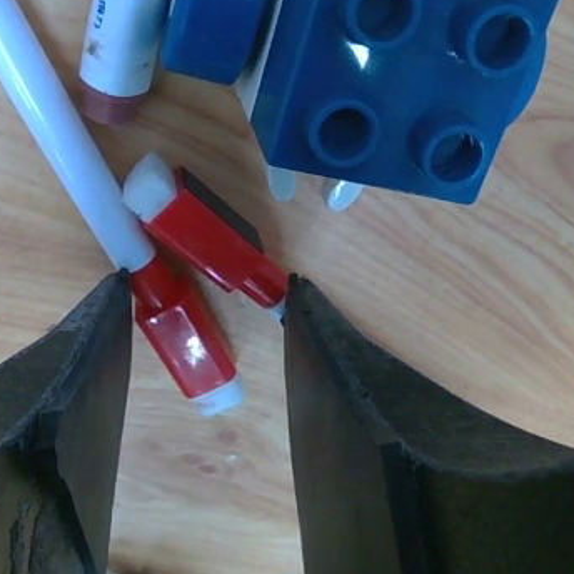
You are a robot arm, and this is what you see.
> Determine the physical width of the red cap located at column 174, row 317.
about 0.6 inches
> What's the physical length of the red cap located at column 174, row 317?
about 1.2 inches
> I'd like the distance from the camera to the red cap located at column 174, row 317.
about 6.0 inches
